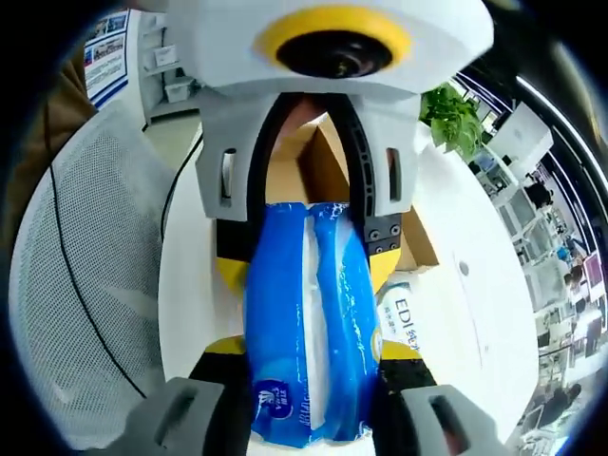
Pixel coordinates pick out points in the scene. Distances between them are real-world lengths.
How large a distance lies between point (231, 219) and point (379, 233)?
0.239 ft

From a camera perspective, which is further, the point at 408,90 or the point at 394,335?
the point at 394,335

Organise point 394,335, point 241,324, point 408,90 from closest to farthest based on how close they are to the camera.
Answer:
point 408,90 < point 394,335 < point 241,324

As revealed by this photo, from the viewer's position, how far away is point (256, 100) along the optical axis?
6.0 centimetres

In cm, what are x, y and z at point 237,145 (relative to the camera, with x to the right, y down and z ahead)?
(-3.1, -4.1, 7.2)

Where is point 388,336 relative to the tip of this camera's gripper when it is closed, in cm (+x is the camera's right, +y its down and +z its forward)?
(7.1, 4.6, 6.6)

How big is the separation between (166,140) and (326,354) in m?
2.180

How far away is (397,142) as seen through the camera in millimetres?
73

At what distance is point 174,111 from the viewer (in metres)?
1.421

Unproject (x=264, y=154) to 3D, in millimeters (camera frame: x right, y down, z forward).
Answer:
(-22, -41, 82)

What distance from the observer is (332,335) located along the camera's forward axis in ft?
0.242

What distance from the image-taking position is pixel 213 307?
0.732 feet

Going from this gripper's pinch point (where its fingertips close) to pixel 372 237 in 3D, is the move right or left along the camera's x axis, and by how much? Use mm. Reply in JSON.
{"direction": "right", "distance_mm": 19}

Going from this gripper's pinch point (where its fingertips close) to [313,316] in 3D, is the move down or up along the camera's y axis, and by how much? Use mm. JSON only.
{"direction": "up", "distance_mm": 26}

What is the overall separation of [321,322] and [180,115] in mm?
2614

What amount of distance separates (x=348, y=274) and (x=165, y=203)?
1.133 feet

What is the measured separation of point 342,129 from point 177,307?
0.869 feet

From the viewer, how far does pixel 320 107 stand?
3.32 inches

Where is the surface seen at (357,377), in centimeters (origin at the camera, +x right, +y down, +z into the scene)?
(1.8, 5.2, 6.5)

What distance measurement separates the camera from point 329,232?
9.6cm

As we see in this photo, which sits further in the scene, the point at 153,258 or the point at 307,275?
the point at 153,258

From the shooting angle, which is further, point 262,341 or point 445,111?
point 445,111

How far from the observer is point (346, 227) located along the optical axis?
9.8 cm

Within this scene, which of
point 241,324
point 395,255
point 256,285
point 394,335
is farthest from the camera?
point 241,324

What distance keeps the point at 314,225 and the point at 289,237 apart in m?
0.014

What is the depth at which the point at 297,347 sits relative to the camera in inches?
2.74

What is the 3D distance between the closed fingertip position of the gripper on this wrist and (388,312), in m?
0.114
